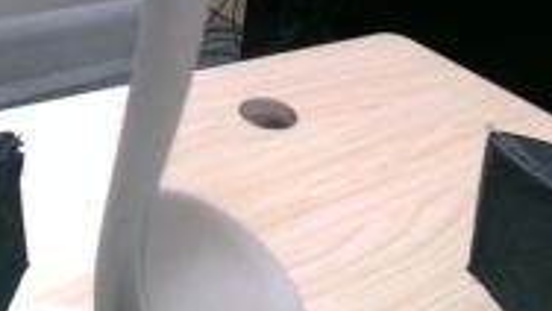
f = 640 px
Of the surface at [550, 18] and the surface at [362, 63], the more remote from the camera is the surface at [550, 18].
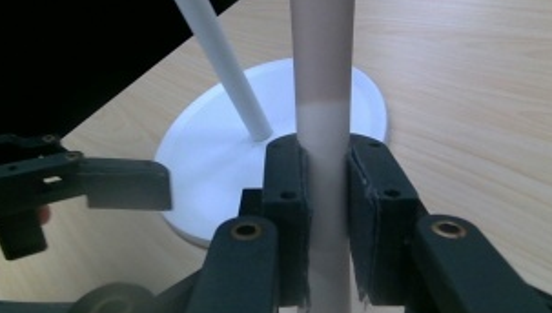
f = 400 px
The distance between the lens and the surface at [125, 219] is 343mm.
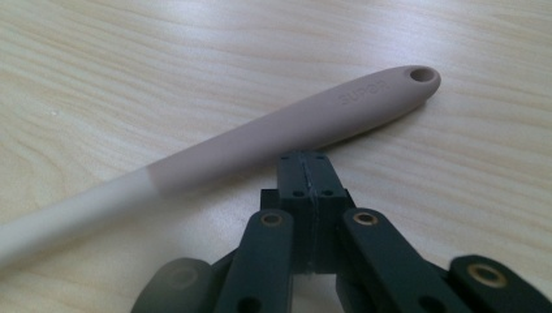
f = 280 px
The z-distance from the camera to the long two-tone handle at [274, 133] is 101mm.
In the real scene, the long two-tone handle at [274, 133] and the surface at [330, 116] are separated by 28mm, point to point.
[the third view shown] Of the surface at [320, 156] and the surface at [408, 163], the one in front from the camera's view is the surface at [320, 156].
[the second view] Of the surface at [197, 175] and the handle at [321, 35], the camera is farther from the surface at [197, 175].
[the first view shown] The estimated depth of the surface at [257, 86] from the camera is 567mm.
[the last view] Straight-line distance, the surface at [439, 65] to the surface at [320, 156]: 100mm.
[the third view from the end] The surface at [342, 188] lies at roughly 466mm from the camera.
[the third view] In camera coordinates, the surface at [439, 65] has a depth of 147mm.
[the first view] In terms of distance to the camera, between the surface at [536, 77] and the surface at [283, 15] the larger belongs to the surface at [283, 15].
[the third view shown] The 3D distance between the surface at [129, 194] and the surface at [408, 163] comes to 111mm.
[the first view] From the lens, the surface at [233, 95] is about 547mm away.
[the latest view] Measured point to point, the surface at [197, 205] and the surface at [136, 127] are 48mm apart.
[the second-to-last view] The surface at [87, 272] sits 318mm from the camera.
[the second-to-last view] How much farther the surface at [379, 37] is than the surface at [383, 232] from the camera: 320mm.
